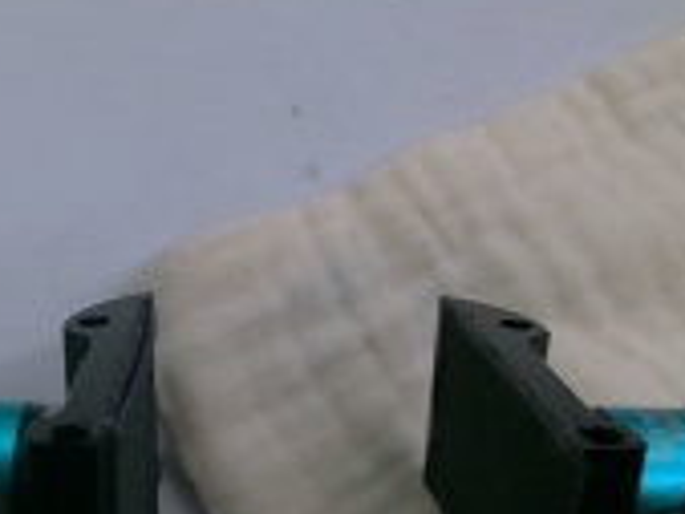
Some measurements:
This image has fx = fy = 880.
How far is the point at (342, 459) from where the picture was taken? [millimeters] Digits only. 112
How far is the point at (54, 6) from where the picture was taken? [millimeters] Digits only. 146
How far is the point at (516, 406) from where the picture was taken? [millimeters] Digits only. 80
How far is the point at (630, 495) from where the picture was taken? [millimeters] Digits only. 72
